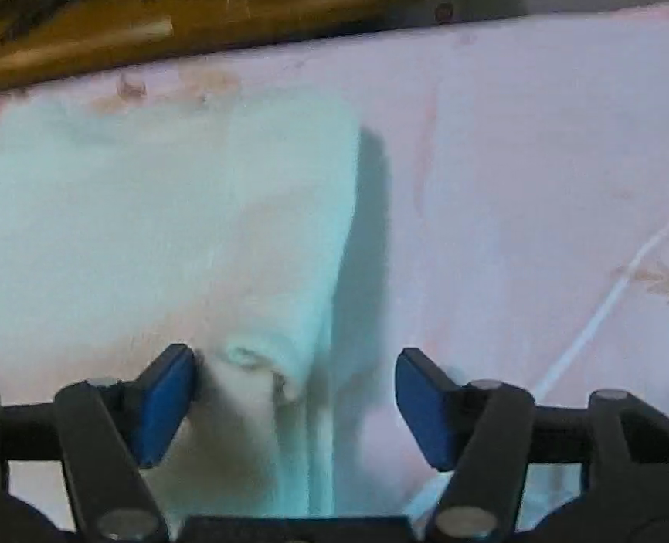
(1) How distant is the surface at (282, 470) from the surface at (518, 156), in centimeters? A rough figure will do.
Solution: Roughly 19 centimeters.
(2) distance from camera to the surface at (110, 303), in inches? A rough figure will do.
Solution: Roughly 7 inches.
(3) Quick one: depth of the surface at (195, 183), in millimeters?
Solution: Roughly 205 millimeters.
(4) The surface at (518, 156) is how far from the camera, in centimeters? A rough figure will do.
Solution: Roughly 26 centimeters.
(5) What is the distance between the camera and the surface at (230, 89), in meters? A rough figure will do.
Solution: Roughly 0.32 meters.
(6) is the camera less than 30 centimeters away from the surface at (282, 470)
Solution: Yes.
